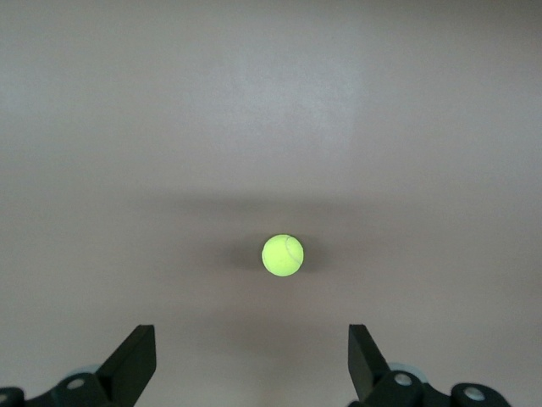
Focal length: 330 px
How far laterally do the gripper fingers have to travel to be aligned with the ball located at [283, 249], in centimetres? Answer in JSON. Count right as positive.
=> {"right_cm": 2.4}
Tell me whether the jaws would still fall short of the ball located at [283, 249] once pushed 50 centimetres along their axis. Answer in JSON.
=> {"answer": false}
